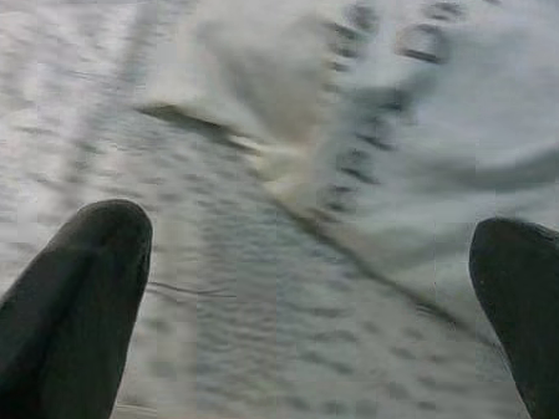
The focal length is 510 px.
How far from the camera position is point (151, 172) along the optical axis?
0.293 m

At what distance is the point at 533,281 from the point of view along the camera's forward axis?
0.267ft

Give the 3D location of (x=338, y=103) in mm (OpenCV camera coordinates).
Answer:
(30, -54, 261)

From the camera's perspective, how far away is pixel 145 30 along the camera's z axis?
397mm

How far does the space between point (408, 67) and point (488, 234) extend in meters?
0.175

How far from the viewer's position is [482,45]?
0.246 metres

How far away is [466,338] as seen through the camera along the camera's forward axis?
0.289 metres

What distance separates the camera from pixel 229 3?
0.314 metres

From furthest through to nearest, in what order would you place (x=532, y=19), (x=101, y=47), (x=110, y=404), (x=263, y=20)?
1. (x=101, y=47)
2. (x=263, y=20)
3. (x=532, y=19)
4. (x=110, y=404)

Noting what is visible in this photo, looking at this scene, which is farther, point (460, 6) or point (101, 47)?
point (101, 47)

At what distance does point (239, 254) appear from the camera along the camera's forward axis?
27.3cm

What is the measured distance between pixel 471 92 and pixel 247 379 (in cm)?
17.3

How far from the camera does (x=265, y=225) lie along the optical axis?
0.965ft

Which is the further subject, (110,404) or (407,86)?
(407,86)

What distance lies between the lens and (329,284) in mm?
280

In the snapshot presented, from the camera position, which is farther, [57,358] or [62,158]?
[62,158]

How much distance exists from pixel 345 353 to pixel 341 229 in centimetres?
6.8

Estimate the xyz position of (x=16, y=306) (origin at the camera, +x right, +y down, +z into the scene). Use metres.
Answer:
(-0.033, 0.012, 0.064)

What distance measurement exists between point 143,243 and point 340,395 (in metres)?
0.171

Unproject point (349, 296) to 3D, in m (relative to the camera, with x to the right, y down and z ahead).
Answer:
(0.039, 0.048, 0.280)

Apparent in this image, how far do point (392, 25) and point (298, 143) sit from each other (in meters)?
0.082

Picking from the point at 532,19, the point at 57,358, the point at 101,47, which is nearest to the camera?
the point at 57,358

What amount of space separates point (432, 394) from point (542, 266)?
199 millimetres
